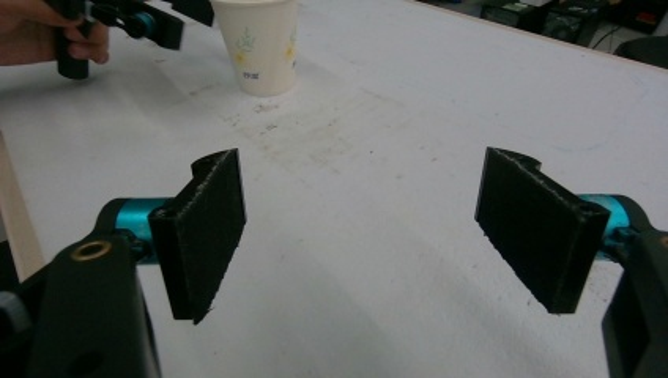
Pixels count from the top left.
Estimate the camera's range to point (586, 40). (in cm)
149.5

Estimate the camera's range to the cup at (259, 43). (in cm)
27.1

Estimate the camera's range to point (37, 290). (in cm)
6.5

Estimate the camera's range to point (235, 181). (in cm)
11.4

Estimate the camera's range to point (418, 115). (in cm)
28.2

